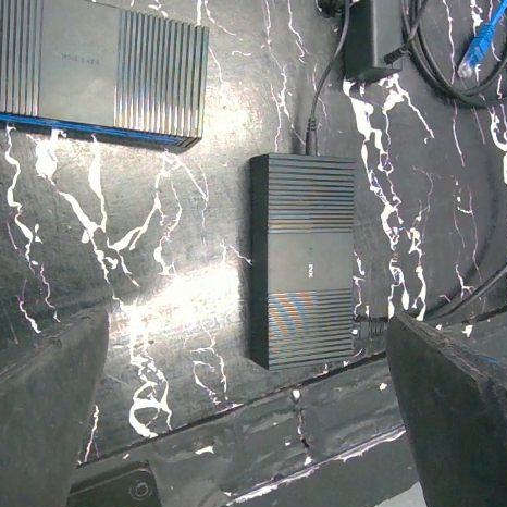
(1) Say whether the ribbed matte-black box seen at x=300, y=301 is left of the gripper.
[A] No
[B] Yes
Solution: [A] No
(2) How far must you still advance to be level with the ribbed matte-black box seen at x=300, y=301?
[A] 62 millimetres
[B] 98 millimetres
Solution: [B] 98 millimetres
